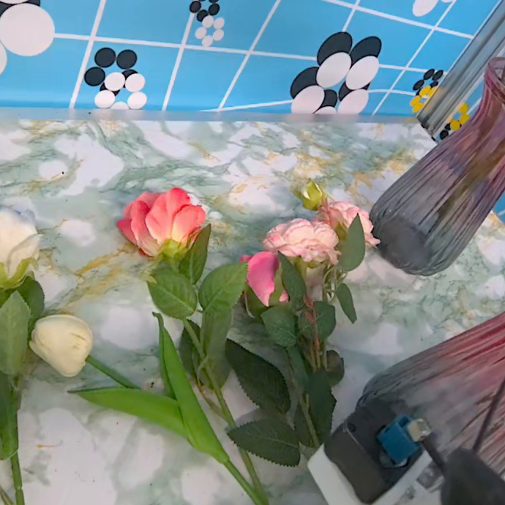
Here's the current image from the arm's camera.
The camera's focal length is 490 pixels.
* **true width of the pink flower at 161,223 (centimeters):** 6.2
* **the pink flower at 161,223/the purple vase at 429,211 farther from lens:** purple vase
* **the pink rose at 337,211 z distance from camera (centimeters):** 51.3
